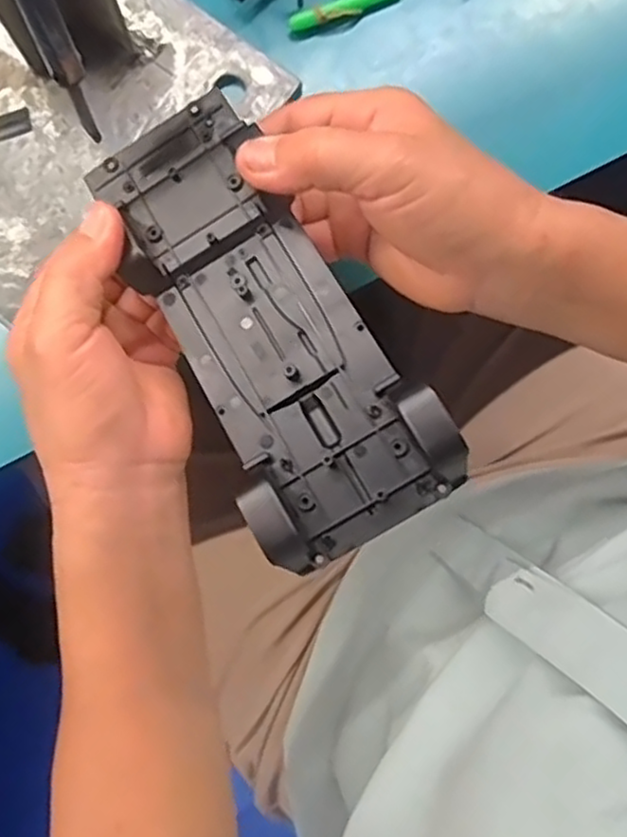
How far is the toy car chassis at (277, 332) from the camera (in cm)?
27.0
